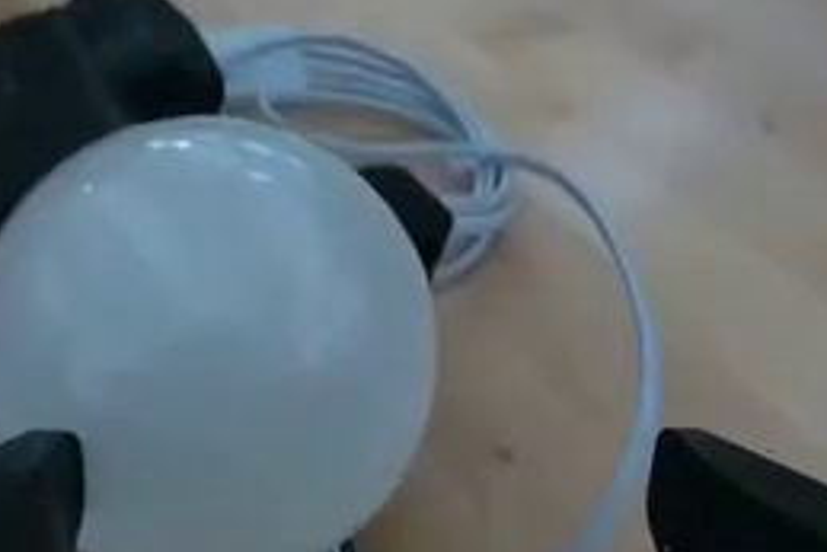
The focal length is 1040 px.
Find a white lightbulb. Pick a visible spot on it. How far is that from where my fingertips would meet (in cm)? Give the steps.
Where the fingertips would meet: pixel (364, 468), depth ≈ 10.9 cm
White lightbulb: pixel (202, 298), depth ≈ 11.2 cm
Ahead = object depth - fingertip depth = 11.2 - 10.9 = 0.3 cm
Right of the fingertips ≈ -1.7 cm
Down from the fingertips ≈ -1.8 cm
Straight-line distance = √(ahead² + right² + down²) = √(0.3² + (-1.7)² + (-1.8)²) = 2.5 cm
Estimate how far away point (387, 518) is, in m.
0.264
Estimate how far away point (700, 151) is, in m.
0.355
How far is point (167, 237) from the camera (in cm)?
11.5
